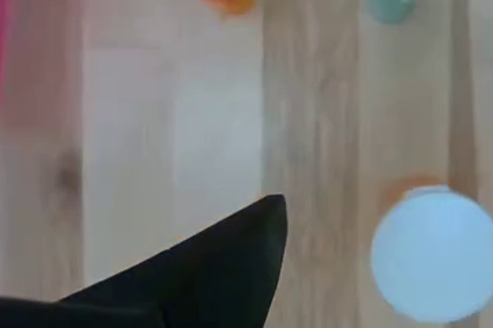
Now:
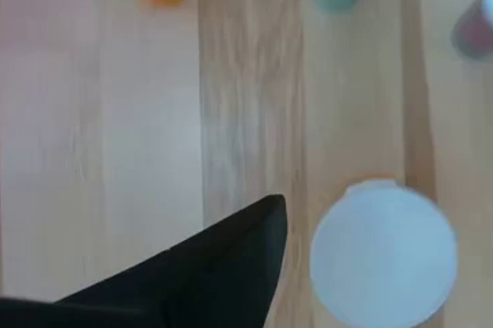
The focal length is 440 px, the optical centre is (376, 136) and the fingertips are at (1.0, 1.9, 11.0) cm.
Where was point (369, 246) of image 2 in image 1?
[426, 244]
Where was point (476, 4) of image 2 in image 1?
out of view
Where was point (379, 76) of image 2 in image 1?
[428, 84]
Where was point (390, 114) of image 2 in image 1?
[437, 120]
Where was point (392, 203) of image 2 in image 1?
[442, 204]
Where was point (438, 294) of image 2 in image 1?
[487, 290]
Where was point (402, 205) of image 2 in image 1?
[451, 206]
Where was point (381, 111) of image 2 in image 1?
[429, 117]
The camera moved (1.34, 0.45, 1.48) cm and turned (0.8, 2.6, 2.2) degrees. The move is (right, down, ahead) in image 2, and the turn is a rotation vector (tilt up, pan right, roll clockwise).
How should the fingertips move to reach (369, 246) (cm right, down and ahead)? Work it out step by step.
Same point in image 1: (426, 244)
Lens distortion: small
Corrected for the turn = (426, 244) rotated by (-0.8, -2.6, -2.2) degrees = (410, 248)
Disparity in x = 410 - 369 = 41 px
Pixels from centre = 410 - 376 = 34 px
Depth = (focal length * move right - pixels from centre * move ahead) / disparity = (440 * 1.34 - 34 * 1.48) / 41 = (589.6 - 50.32) / 41 = 539.28 / 41 = 13.2 cm
Right of the camera = (x - centre x) * depth / focal length = (369 - 376) * 13.2 / 440 = -0.2 cm
Down from the camera = (y - centre y) * depth / focal length = (246 - 136) * 13.2 / 440 = 3.3 cm
Offset = (right, down, depth) - fingertips = (-0.2, 3.3, 13.2) - (1.0, 1.9, 11.0) = (-1.2, 1.4, 2.2) cm
Is that point where the fingertips would close? no
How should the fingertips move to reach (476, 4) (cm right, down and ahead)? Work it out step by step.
Same point in image 1: out of view, so can't triangulate
Depth by eye ≈ 17.1 cm
Right of the camera = (x - centre x) * depth / focal length = (476 - 376) * 17.1 / 440 = 3.9 cm
Down from the camera = (y - centre y) * depth / focal length = (4 - 136) * 17.1 / 440 = -5.1 cm
Offset = (right, down, depth) - fingertips = (3.9, -5.1, 17.1) - (1.0, 1.9, 11.0) = (2.9, -7.0, 6.1) cm
Is that point where the fingertips would close? no
